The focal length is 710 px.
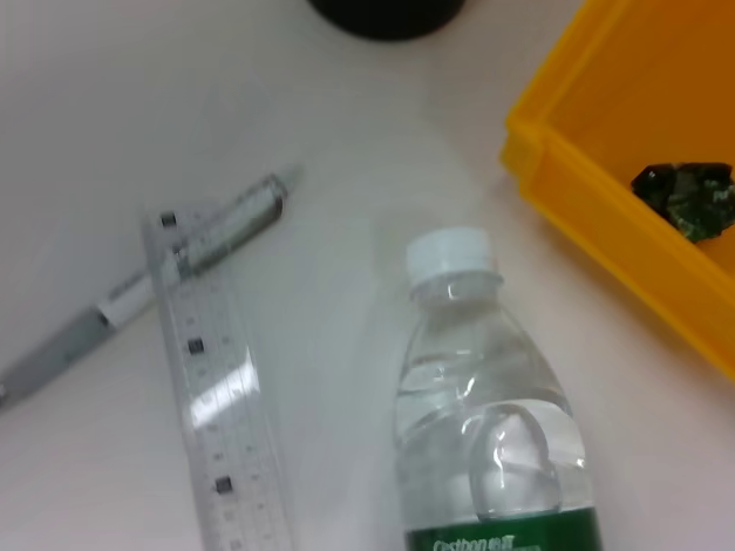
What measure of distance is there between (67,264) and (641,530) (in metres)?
0.232

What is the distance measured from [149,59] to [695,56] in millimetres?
241

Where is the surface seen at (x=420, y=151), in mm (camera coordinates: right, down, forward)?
(22, -52, 300)

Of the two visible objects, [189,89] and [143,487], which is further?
[189,89]

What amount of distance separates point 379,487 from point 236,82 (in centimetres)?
17.7

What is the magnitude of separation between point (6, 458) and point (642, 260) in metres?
0.228

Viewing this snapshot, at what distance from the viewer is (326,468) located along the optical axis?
253 mm

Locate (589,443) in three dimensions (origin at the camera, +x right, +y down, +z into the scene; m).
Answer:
(0.082, 0.062, 0.262)

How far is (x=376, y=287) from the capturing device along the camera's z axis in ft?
0.910

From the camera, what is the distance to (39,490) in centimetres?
24.5

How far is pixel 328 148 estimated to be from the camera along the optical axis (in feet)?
0.976

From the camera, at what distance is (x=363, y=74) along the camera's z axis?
0.311m

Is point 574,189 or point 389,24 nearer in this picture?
point 574,189

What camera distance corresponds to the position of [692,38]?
0.320 m

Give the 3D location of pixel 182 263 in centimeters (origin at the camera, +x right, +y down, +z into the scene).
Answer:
(-6.9, -0.5, 26.8)

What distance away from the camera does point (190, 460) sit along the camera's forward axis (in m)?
0.251

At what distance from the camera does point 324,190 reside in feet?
0.953

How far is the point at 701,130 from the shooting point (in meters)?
0.307

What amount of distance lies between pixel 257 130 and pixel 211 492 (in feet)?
0.476

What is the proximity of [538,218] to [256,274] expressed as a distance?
117 mm

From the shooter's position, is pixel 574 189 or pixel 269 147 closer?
pixel 574 189
